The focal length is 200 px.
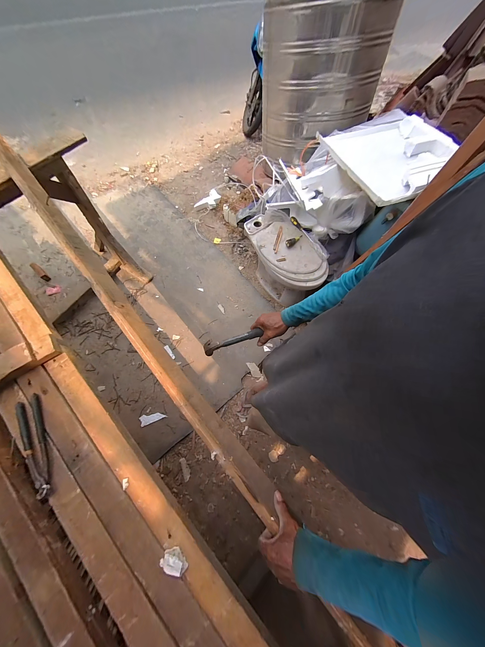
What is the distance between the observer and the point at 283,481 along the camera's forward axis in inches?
43.64

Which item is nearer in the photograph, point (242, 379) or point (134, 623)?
point (134, 623)

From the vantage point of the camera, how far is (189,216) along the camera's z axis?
1.832 meters

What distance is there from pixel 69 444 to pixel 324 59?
7.467ft

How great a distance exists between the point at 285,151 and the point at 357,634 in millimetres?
2427

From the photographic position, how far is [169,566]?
413 mm

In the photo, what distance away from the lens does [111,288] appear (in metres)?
0.626

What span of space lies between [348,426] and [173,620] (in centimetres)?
53.9

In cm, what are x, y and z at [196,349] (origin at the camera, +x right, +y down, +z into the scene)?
(-30.3, 17.0, 135.1)

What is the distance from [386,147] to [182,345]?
1.644 meters

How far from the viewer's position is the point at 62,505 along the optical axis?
1.463ft

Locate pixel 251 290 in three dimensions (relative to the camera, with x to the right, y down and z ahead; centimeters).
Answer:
(6.7, -24.7, 155.0)

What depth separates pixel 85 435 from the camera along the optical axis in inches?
19.21

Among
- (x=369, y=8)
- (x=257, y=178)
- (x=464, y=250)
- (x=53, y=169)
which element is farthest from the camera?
(x=257, y=178)

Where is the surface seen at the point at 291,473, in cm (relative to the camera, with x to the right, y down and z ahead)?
(27.2, 83.3, 113.5)

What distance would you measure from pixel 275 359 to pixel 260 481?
288 millimetres

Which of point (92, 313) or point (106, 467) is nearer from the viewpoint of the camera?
point (106, 467)

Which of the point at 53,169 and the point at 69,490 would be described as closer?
the point at 69,490

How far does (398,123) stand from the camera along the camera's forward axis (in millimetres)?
1218

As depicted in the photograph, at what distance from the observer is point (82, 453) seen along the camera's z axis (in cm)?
46.8

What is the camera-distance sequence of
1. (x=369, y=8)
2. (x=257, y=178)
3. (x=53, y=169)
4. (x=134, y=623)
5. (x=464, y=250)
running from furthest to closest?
1. (x=257, y=178)
2. (x=369, y=8)
3. (x=53, y=169)
4. (x=134, y=623)
5. (x=464, y=250)

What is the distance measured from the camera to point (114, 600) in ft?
1.301

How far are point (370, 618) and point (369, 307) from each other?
450 mm
